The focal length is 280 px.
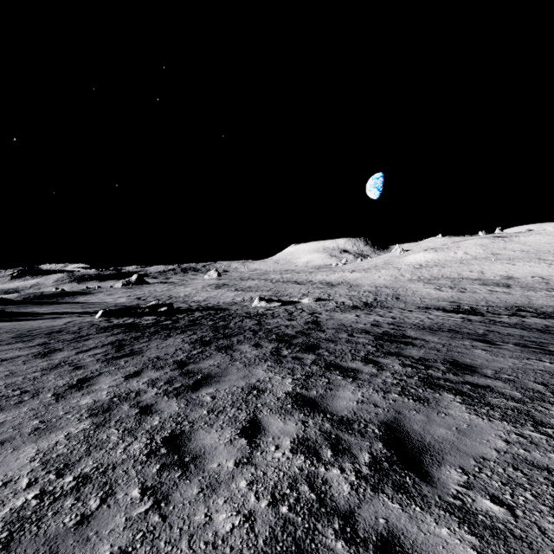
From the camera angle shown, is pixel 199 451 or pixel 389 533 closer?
pixel 389 533

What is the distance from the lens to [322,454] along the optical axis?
321 cm

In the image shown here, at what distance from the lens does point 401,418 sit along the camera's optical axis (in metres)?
3.93

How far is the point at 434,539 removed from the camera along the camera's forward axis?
208 centimetres

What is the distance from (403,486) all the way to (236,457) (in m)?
1.80

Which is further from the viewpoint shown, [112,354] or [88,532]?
[112,354]

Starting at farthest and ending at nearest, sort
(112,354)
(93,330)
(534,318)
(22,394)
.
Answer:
(534,318) > (93,330) > (112,354) > (22,394)

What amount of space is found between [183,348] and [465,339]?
9.77m

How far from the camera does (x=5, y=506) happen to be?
262cm

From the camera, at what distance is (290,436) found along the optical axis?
365cm

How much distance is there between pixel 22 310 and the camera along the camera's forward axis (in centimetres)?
3111

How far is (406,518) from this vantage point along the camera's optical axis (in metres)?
2.29

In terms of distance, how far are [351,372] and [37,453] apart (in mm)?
5376

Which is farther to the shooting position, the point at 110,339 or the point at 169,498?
the point at 110,339

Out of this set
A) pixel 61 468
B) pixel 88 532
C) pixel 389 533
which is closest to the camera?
pixel 389 533

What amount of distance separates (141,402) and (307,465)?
3.39 meters

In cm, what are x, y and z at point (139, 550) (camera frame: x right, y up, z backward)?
(-105, -210, -212)

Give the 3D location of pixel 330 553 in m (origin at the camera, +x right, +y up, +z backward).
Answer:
(0.39, -2.03, -2.03)

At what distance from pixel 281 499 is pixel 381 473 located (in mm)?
1061

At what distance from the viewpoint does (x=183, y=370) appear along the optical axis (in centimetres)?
686

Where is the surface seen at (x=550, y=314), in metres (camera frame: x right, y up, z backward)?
(19.05, -2.62, -19.27)

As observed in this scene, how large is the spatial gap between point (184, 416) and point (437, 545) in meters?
3.53

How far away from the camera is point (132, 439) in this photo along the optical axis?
3754 millimetres
